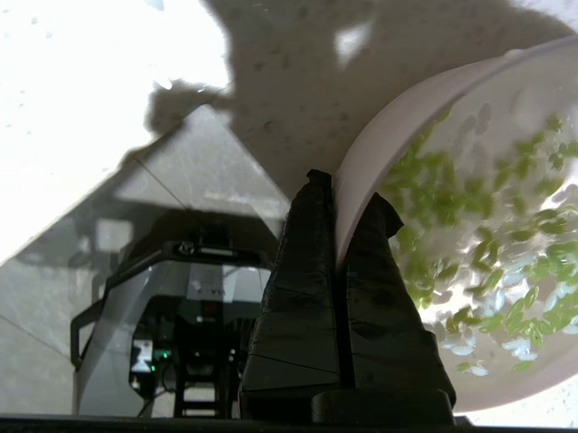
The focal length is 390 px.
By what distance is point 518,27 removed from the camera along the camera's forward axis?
136 millimetres

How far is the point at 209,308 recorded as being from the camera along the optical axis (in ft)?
2.77

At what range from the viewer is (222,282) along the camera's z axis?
818mm

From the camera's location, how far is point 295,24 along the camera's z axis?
11.9 cm
